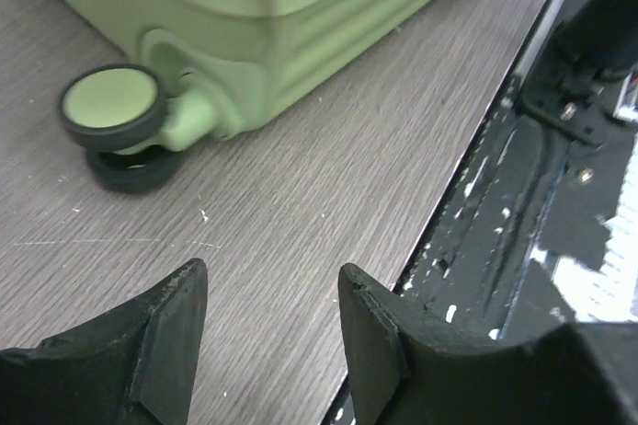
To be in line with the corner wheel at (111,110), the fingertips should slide 80 millimetres to the left.
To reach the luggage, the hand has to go left.
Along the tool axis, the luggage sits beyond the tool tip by 94 millimetres.
